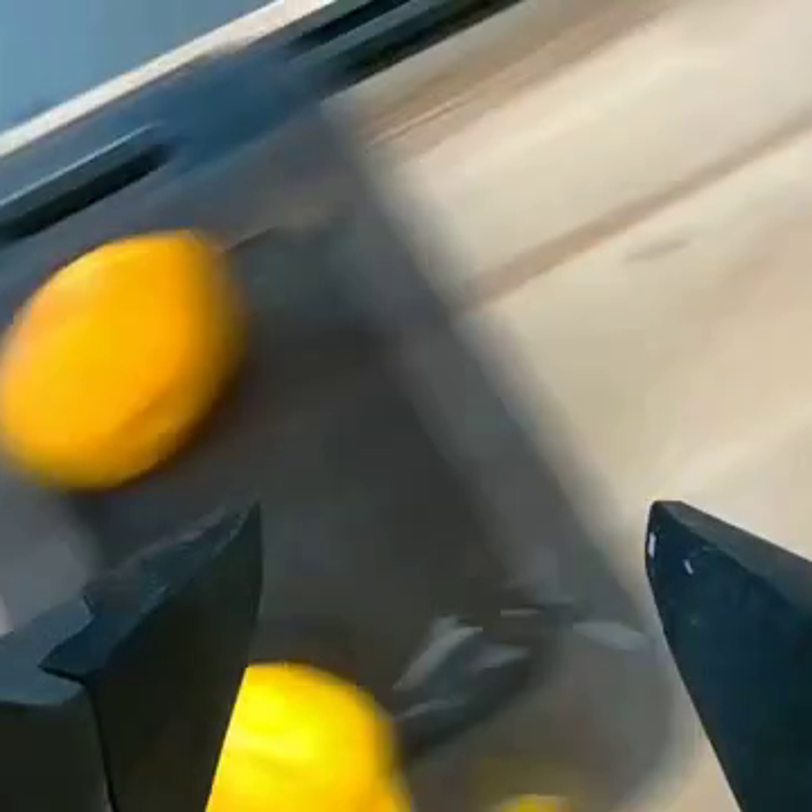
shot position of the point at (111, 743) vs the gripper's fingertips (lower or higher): lower
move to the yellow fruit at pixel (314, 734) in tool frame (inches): left: 1.2, down: 3.3, forward: 1.9
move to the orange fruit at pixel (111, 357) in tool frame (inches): left: 3.4, up: 0.1, forward: 3.6
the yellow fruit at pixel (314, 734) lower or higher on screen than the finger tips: lower
